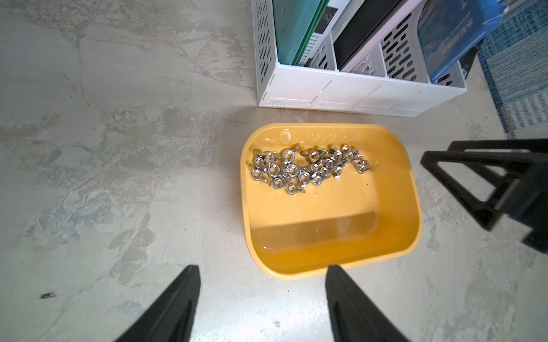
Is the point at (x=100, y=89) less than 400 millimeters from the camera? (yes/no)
Yes.
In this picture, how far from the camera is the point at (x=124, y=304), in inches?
Estimated at 8.4 inches.
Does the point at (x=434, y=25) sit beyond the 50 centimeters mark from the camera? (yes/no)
No.
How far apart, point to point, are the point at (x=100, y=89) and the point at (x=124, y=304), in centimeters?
Looks like 25.1 centimeters.
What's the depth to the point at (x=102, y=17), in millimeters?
274 millimeters or so.
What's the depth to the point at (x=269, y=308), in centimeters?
I'd estimate 24.9 centimeters.
